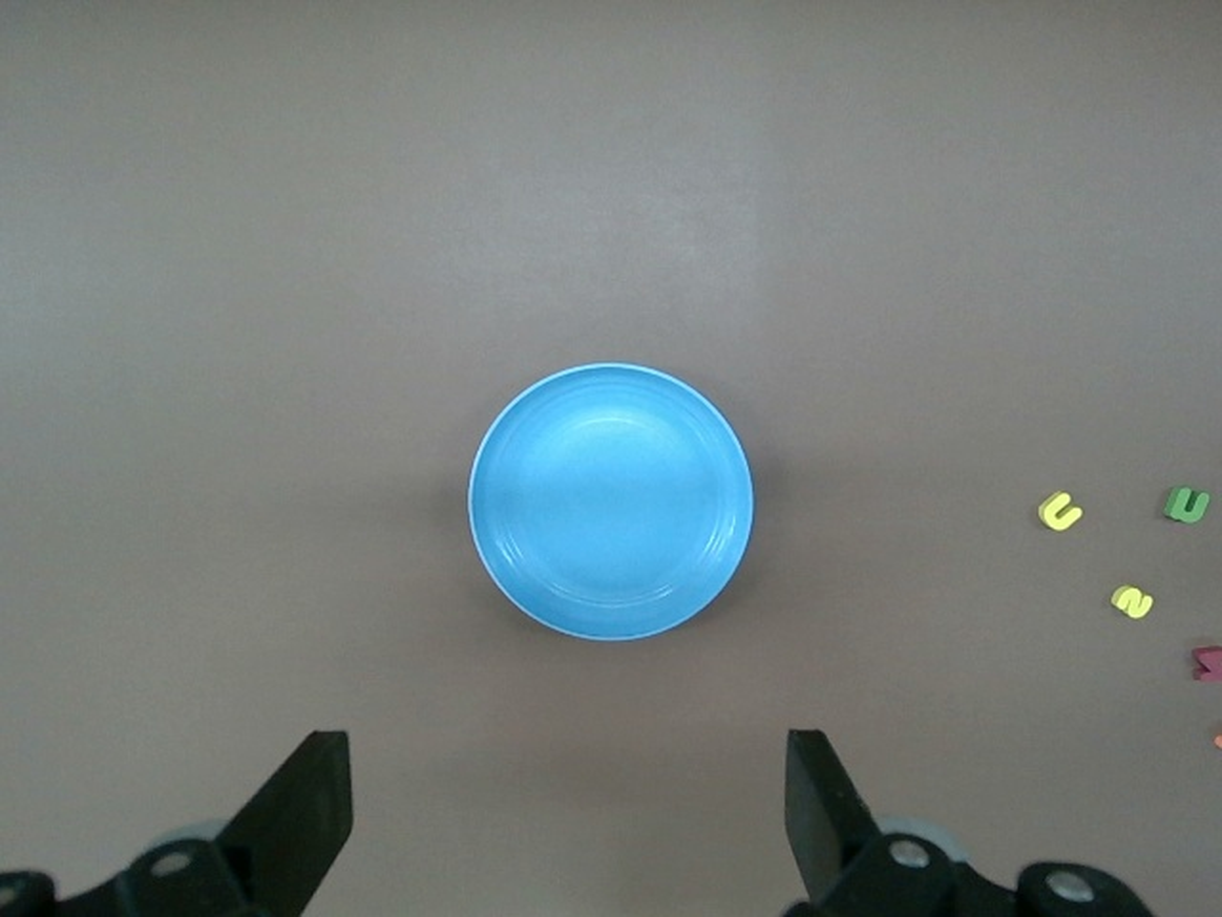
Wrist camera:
width of the blue plate: 7.8 inches
range to the blue plate: 21.1 inches
